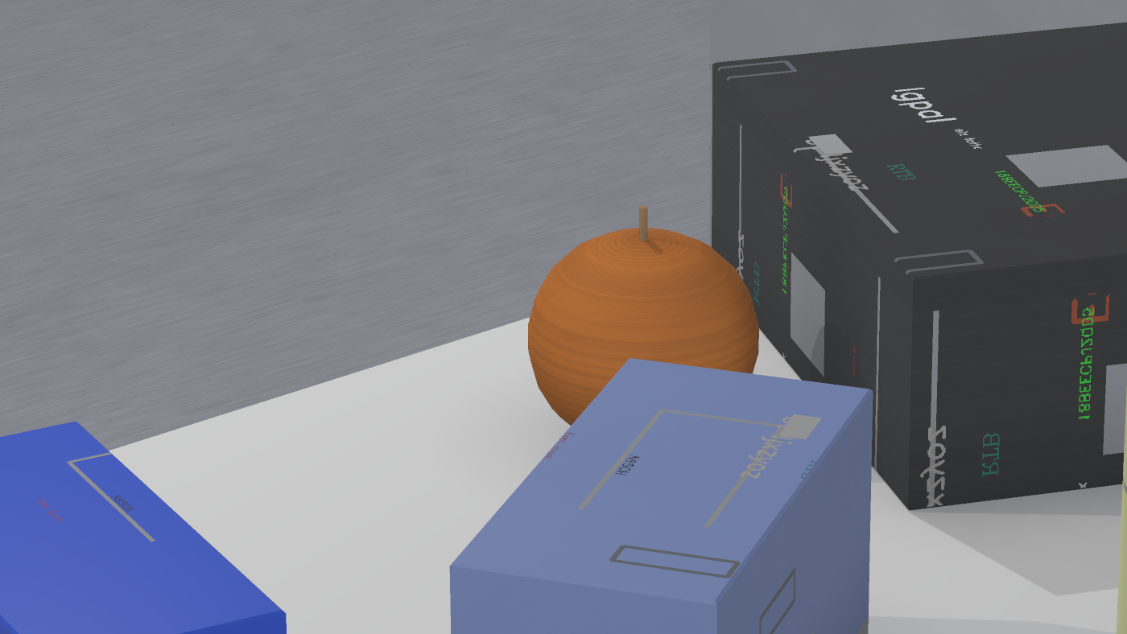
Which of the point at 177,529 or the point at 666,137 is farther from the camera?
the point at 666,137

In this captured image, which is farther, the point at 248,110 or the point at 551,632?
the point at 248,110

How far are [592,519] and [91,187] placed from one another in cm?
278.5

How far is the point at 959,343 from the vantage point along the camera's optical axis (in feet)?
4.305

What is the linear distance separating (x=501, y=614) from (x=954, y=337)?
236 mm

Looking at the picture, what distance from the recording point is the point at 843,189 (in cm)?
136.6

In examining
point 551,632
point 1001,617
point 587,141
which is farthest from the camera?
point 587,141

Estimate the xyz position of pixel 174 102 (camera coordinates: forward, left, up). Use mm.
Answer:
(4093, 346, 191)

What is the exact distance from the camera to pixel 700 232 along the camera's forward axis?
3.791 meters

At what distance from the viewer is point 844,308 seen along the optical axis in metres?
1.366

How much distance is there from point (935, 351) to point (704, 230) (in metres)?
2.485

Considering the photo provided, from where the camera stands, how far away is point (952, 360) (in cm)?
131.4

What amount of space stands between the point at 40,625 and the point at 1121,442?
0.378 m

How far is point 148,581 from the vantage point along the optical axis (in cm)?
111.7

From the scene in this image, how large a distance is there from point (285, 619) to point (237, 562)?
0.199 metres

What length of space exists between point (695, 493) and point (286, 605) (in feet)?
0.533

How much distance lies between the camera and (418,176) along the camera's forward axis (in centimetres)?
391.6

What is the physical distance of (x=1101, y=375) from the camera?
4.358 feet

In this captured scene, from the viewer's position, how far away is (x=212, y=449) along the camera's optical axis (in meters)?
1.373

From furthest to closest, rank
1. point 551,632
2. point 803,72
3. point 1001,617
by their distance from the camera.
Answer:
1. point 803,72
2. point 1001,617
3. point 551,632

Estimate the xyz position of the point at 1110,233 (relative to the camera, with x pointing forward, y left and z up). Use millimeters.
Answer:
(1331, -158, 24)

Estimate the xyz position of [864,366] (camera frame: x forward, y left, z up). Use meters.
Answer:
(1.353, -0.088, -0.015)
